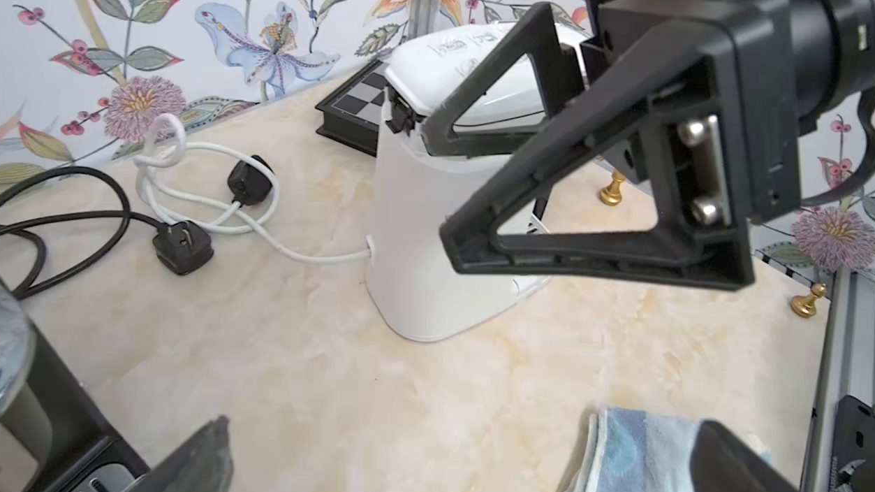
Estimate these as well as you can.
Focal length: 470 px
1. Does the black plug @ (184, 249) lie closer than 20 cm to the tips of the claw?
no
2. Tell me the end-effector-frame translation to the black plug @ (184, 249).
25.8 cm left, 15.8 cm down and 30.0 cm forward
